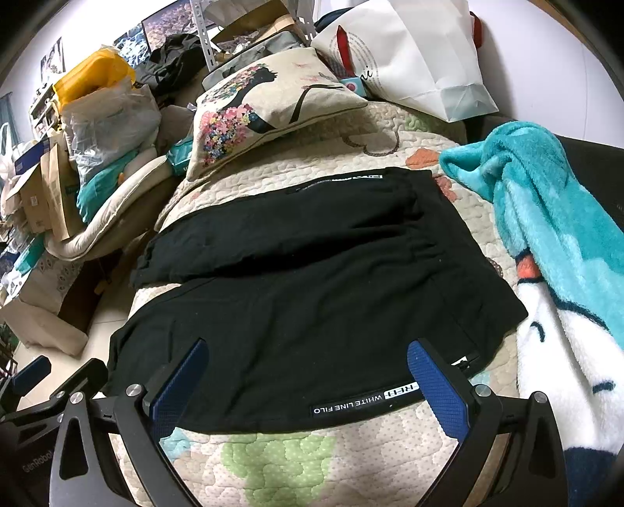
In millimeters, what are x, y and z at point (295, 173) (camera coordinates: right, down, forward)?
(-25, -176, 424)

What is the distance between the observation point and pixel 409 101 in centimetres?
41.0

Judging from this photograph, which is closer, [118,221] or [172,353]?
[172,353]

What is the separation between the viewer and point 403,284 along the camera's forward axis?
0.225 meters

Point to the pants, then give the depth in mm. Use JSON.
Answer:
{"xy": [312, 281], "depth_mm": 253}

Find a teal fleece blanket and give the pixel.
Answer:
[546,218]

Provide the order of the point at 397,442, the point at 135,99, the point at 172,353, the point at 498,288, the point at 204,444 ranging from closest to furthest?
the point at 397,442 < the point at 204,444 < the point at 498,288 < the point at 172,353 < the point at 135,99

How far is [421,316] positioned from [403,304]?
2.1 cm

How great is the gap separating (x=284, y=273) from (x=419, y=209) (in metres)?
0.186

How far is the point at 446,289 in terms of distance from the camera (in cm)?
20.8

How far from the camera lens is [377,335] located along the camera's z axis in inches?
7.89

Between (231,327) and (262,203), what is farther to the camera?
(262,203)

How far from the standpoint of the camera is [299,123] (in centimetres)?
38.8

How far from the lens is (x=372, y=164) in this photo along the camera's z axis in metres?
0.393

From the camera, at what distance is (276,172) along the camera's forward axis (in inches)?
17.00

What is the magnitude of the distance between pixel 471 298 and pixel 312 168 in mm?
351

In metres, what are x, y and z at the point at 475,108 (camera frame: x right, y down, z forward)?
(0.345, -0.330, 0.322)

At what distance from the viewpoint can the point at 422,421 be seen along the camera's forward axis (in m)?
0.146

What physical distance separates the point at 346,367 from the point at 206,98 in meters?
0.649

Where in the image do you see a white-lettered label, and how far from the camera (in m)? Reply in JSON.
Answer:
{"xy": [366, 397], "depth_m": 0.168}
